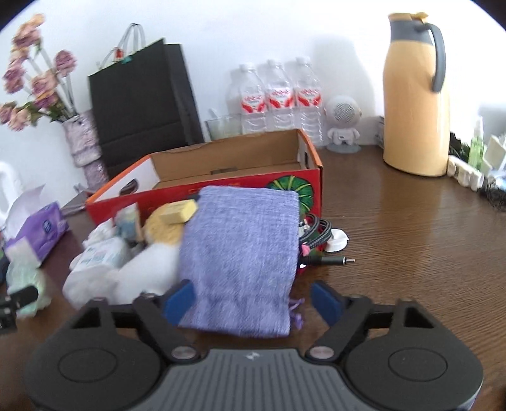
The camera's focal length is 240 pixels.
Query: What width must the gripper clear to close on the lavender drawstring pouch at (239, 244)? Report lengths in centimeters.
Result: 9.2 cm
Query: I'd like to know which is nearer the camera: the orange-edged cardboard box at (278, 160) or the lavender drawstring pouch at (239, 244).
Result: The lavender drawstring pouch
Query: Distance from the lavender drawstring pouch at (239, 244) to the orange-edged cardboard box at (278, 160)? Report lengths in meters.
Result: 0.311 m
